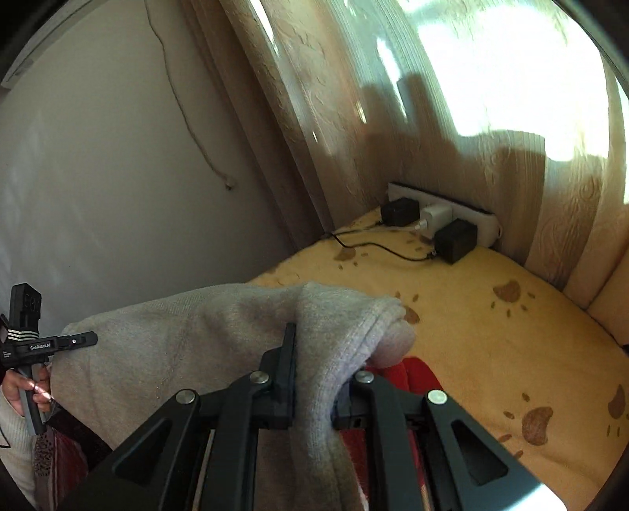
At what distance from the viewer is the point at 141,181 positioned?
69.5 centimetres

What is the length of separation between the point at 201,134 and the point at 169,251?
47.7 cm

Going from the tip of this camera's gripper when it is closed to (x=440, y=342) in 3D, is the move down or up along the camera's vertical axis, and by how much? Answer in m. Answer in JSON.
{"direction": "down", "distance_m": 0.040}

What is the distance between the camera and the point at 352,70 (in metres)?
0.330

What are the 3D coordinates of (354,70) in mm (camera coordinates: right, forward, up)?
(81, 329, 366)

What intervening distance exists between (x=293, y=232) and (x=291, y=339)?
0.792 meters

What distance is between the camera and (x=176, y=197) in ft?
2.581

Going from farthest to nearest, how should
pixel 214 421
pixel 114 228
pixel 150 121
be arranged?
pixel 114 228, pixel 150 121, pixel 214 421

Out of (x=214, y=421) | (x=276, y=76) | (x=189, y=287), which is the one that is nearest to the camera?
(x=214, y=421)

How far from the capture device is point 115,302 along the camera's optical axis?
819 mm

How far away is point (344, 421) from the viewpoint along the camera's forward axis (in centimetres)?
6.6

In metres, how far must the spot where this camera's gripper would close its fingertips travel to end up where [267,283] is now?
0.285

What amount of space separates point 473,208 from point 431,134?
0.414ft

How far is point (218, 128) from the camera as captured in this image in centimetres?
73.8

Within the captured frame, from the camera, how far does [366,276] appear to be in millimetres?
337

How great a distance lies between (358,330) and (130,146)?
3.202ft

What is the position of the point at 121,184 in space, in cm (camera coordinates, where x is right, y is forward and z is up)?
(-70.2, 65.9, 31.4)

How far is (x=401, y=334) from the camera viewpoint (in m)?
0.108

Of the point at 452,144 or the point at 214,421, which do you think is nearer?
the point at 214,421

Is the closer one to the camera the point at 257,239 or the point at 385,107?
the point at 385,107

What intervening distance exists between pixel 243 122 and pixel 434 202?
24.61 inches

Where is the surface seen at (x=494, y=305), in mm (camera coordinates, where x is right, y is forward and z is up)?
(213, 218, -42)

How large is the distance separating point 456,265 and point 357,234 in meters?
0.192

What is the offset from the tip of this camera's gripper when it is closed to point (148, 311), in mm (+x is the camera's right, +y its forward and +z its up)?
(-159, 67, -5)

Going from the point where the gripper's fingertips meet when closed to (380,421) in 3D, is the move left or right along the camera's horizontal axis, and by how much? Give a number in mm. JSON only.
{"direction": "right", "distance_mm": 19}

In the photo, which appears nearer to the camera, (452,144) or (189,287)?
(452,144)

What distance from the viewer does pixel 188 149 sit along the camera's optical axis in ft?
2.384
